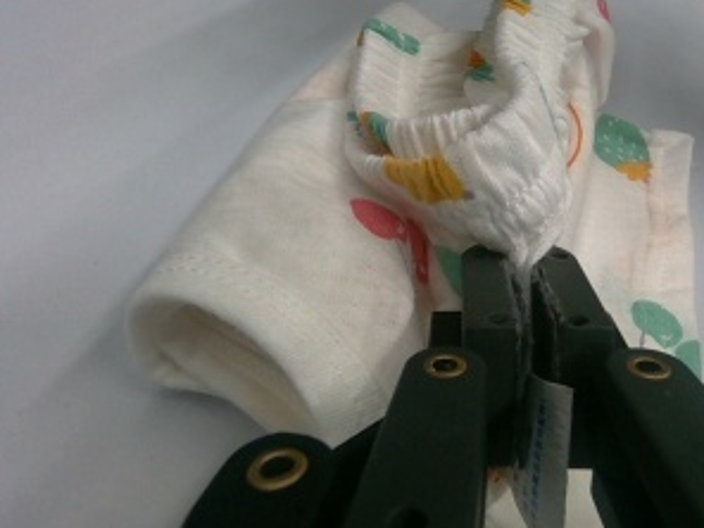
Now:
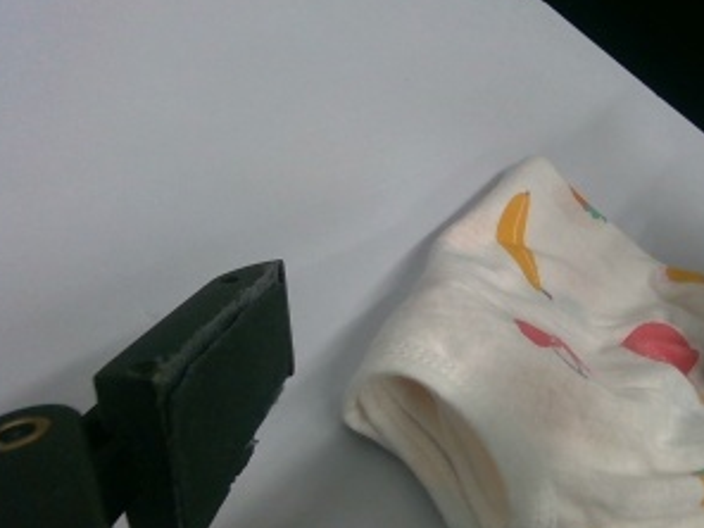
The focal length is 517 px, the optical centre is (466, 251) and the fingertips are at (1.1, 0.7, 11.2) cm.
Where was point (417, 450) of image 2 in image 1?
[257, 390]
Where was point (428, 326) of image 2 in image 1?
[215, 226]
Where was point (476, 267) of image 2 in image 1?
[305, 133]
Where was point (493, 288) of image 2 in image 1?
[322, 159]
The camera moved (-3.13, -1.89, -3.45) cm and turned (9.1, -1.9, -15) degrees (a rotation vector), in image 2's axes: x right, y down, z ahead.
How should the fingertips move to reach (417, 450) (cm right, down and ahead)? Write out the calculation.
Same point in image 1: (257, 390)
Lens distortion: small
Corrected for the turn = (257, 390) rotated by (-9.1, 1.9, 15) degrees = (226, 419)
Shift in x = 226 − 417 = -191 px
Pixels from centre = 226 − 466 = -240 px
Depth = (focal length × move right − pixels from centre × move ahead) / shift = (517 × (-3.13) − (-240) × (-3.45)) / (-191) = (-1618.21 − 828) / (-191) = -2446.21 / (-191) = 12.8 cm
Right of the camera = (x − centre x) × depth / focal length = (417 − 466) × 12.8 / 517 = -1.2 cm
Down from the camera = (y − centre y) × depth / focal length = (450 − 251) × 12.8 / 517 = 4.9 cm
From the fingertips = (right, down, depth) − fingertips = (-1.2, 4.9, 12.8) − (1.1, 0.7, 11.2) = (-2.3, 4.2, 1.6) cm
Between the fingers? no
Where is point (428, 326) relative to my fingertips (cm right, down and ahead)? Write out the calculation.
Same point in image 1: (215, 226)
Lens distortion: small
Corrected for the turn = (215, 226) rotated by (-9.1, 1.9, 15) degrees = (241, 246)
Shift in x = 241 − 428 = -187 px
Pixels from centre = 241 − 466 = -225 px
Depth = (focal length × move right − pixels from centre × move ahead) / shift = (517 × (-3.13) − (-225) × (-3.45)) / (-187) = (-1618.21 − 776.25) / (-187) = -2394.46 / (-187) = 12.8 cm
Right of the camera = (x − centre x) × depth / focal length = (428 − 466) × 12.8 / 517 = -0.9 cm
Down from the camera = (y − centre y) × depth / focal length = (326 − 251) × 12.8 / 517 = 1.9 cm
From the fingertips = (right, down, depth) − fingertips = (-0.9, 1.9, 12.8) − (1.1, 0.7, 11.2) = (-2.0, 1.2, 1.6) cm
Between the fingers? maybe
